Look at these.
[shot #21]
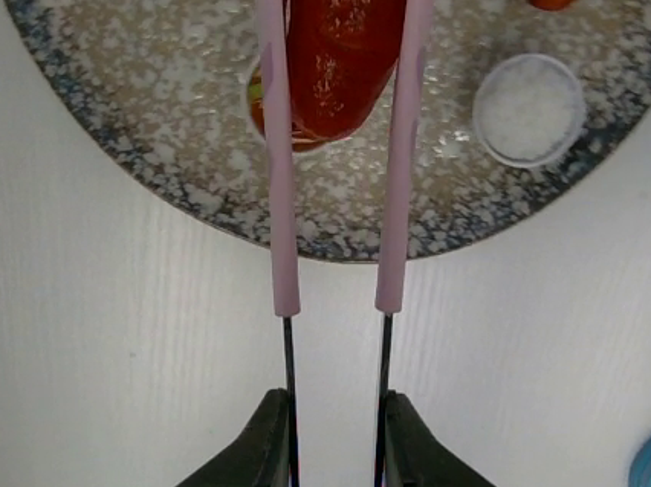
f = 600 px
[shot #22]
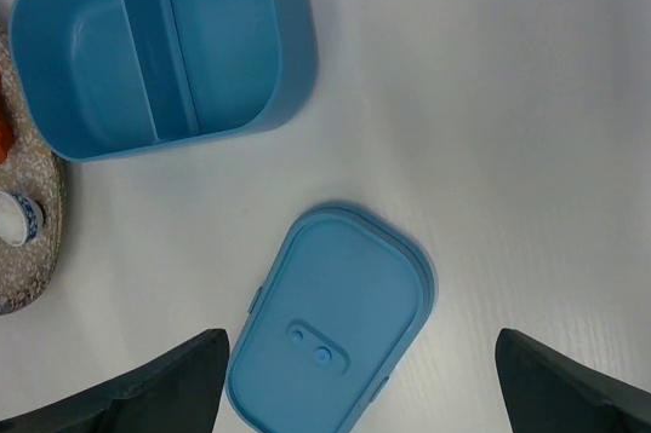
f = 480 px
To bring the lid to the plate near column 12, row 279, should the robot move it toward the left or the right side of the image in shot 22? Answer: left
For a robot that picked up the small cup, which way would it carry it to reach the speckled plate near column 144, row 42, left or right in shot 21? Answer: left
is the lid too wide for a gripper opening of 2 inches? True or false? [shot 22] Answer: true
